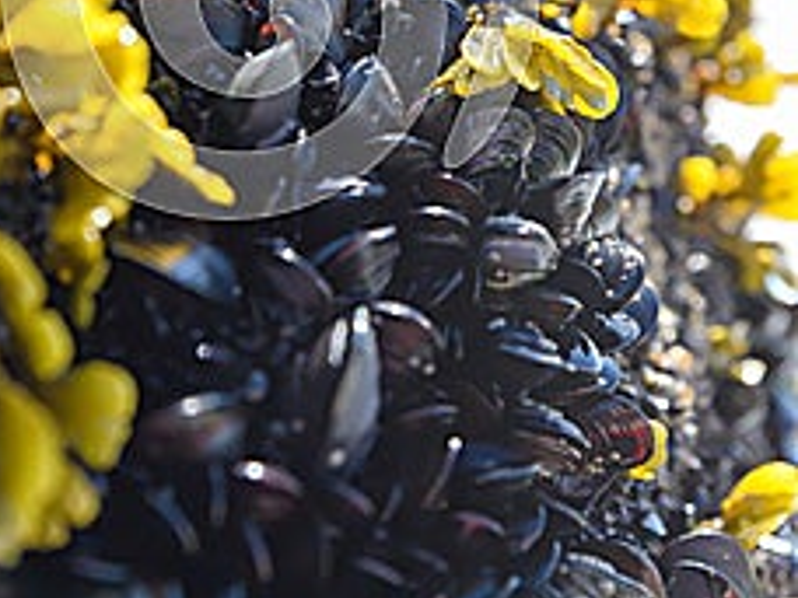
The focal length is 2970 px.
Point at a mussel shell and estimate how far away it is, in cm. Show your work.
Location: (341, 393)
Opposite edges: (334, 470), (358, 305)
Size in pixels = sqrt((358 - 334)^2 + (470 - 305)^2) = 167 px
True size ≈ 4.2 cm
Distance = focal length * true size / size in pixels = 2970 * 4.2 / 167 = 74.7 cm
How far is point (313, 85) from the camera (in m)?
0.808
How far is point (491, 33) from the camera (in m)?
0.820
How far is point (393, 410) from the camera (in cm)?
77.3
